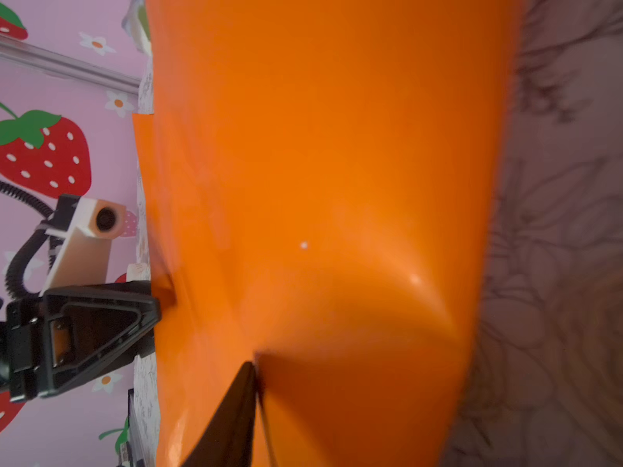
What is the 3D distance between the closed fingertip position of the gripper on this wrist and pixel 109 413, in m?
0.806

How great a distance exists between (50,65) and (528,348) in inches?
33.32

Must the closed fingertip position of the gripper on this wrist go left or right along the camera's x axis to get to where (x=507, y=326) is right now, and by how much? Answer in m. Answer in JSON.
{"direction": "right", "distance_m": 0.057}

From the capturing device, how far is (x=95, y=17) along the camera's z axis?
43.3cm

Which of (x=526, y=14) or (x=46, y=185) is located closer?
(x=526, y=14)

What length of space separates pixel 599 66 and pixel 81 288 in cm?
26.2

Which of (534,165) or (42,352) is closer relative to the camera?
(534,165)

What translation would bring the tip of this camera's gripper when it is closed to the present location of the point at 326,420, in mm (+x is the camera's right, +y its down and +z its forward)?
(13, 6, -12)

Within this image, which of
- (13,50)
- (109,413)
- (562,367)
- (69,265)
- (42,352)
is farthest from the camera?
(109,413)

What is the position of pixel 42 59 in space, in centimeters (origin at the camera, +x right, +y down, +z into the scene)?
(-57.5, -34.8, 50.5)

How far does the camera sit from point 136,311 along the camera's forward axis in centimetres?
17.5

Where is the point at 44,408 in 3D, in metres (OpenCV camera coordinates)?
(-0.587, 0.361, 0.537)

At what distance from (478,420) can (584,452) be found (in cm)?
1.9

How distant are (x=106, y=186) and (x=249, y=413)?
73.5 centimetres

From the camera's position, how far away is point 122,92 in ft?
2.040

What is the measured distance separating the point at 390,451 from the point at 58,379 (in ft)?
0.685

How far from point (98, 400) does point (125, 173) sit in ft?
1.718

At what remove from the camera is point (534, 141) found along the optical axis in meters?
0.065

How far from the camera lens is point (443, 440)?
7.9 centimetres

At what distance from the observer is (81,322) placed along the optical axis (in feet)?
0.568

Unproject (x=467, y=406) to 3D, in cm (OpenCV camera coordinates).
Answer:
(4.2, 4.4, 7.6)

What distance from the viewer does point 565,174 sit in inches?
2.41

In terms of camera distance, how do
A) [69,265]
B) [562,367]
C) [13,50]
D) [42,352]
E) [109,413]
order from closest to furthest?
[562,367] → [42,352] → [69,265] → [13,50] → [109,413]

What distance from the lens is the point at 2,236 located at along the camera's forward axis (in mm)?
489

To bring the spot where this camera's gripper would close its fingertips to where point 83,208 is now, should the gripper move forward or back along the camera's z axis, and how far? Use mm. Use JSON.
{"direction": "forward", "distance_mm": 109}

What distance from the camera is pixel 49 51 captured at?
504mm

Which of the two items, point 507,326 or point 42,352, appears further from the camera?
point 42,352
